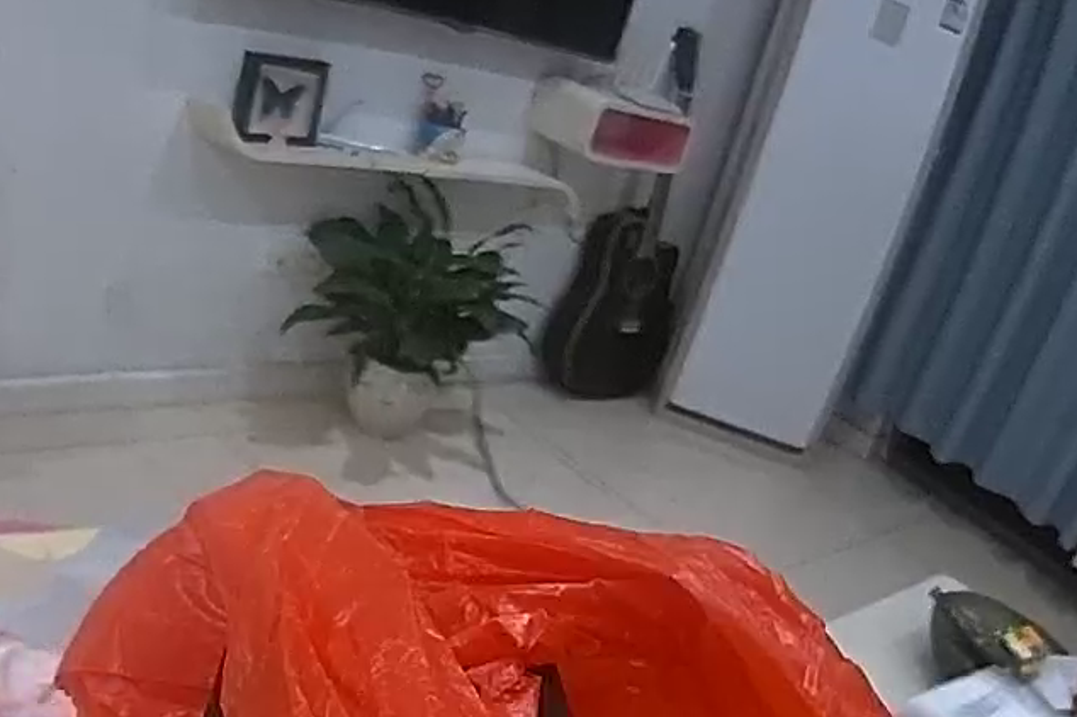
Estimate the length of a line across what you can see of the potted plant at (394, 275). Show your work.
Real size: about 40.3 cm
Edge pixels: (338, 215), (466, 354)
Size in pixels = sqrt((466 - 338)^2 + (354 - 215)^2) = 189 px
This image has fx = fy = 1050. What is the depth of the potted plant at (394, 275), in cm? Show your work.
Depth = focal length * real size / size in pixels = 1050 * 40.3 / 189 = 223.9 cm
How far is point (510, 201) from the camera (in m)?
2.486
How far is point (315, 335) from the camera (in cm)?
232.8
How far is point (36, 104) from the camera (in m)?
1.715
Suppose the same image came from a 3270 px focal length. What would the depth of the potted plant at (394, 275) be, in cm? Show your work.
Depth = focal length * real size / size in pixels = 3270 * 40.3 / 189 = 697.3 cm
